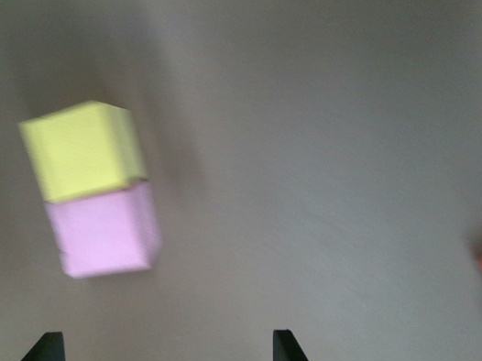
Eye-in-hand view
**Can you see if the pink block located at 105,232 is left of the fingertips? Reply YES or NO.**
YES.

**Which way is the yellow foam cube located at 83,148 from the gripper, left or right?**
Left.

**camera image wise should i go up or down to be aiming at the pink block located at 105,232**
Up.

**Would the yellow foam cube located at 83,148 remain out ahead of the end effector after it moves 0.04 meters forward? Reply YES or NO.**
YES.

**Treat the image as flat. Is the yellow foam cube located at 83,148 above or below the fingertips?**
Above.

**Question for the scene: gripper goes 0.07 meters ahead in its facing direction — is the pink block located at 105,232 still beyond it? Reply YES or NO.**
YES.

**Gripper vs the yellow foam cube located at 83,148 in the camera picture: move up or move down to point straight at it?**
Up.

